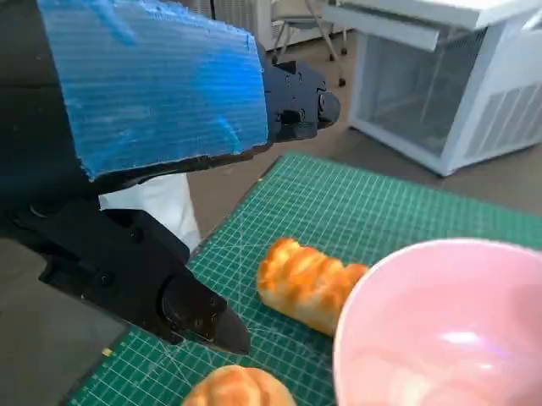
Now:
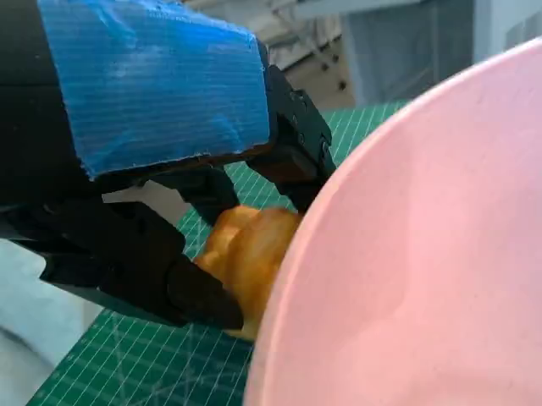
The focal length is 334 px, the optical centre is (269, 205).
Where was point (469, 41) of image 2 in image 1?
[460, 88]
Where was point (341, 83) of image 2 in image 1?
[342, 81]
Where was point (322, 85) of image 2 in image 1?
[324, 73]
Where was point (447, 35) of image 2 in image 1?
[445, 75]
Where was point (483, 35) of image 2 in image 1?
[472, 88]
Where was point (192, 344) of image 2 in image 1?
[241, 309]
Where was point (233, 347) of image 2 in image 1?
[265, 315]
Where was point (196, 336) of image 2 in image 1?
[244, 304]
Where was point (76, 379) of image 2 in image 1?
hidden
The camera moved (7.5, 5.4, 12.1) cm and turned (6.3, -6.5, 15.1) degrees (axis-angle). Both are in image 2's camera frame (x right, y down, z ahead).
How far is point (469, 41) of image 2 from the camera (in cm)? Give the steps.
Same point in image 1: (460, 88)
Lens distortion: small
Corrected for the turn = (460, 88) rotated by (-6.3, 6.5, -15.1) degrees = (470, 70)
Shift in y = 70 - 41 = 29 px
Pixels from centre = 70 - 205 = -135 px
Depth = (focal length * move down - pixels from centre * move ahead) / shift = (334 * 5.4 - (-135) * 12.1) / 29 = (1803.6 - (-1633.5)) / 29 = 3437.1 / 29 = 118.5 cm
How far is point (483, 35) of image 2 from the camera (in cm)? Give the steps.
Same point in image 1: (472, 88)
Lens distortion: small
Corrected for the turn = (472, 88) rotated by (-6.3, 6.5, -15.1) degrees = (482, 66)
Shift in y = 66 - 35 = 31 px
Pixels from centre = 66 - 205 = -139 px
Depth = (focal length * move down - pixels from centre * move ahead) / shift = (334 * 5.4 - (-139) * 12.1) / 31 = (1803.6 - (-1681.9)) / 31 = 3485.5 / 31 = 112.4 cm
